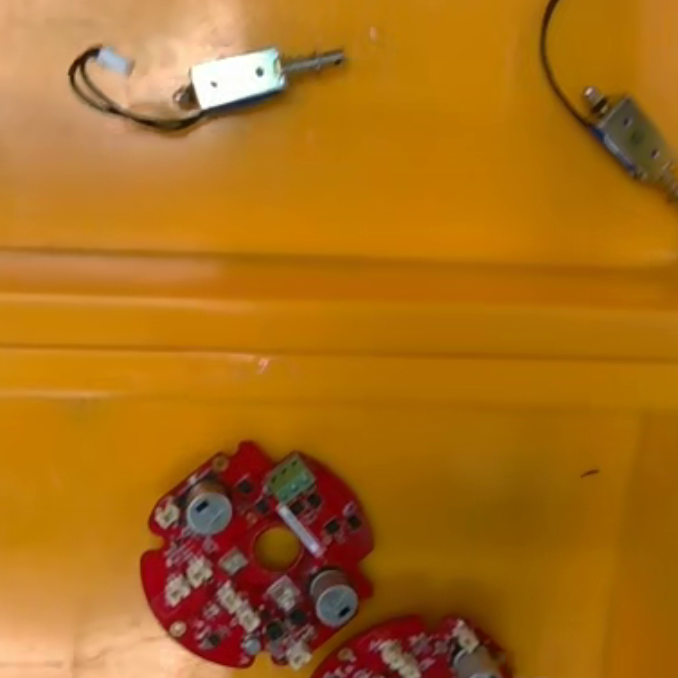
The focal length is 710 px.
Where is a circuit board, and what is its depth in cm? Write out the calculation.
Pixel: (211, 581)
Opposite edges: (175, 639), (336, 477)
Size in the image = √((336 - 175)² + (639 - 477)²) = 228 px
Physical size ≈ 9.1 cm
Distance = focal length × physical size / size in the image = 710 × 9.1 / 228 = 28.3 cm
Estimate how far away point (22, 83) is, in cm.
23.6
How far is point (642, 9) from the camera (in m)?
0.24
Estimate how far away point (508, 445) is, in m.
0.28
